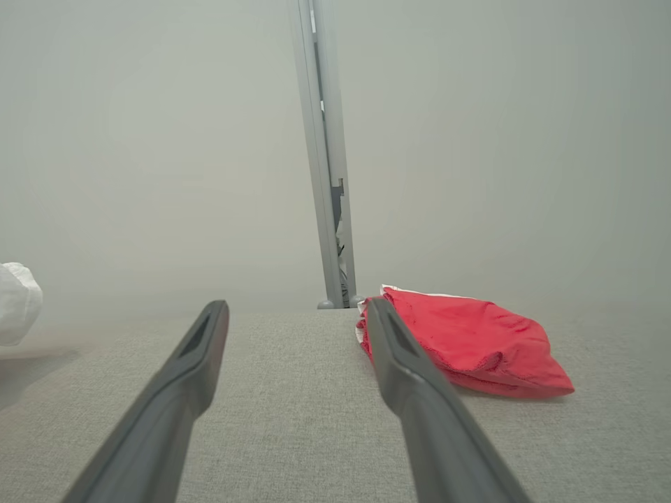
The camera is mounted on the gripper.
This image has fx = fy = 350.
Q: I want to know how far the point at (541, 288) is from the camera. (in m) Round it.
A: 0.75 meters
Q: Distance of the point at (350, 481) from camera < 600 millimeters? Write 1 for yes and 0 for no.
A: 1
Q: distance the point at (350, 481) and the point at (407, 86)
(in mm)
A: 613 millimeters
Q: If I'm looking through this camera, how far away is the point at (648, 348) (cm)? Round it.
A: 35 centimeters
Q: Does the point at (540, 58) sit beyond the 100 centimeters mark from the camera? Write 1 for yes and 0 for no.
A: 0
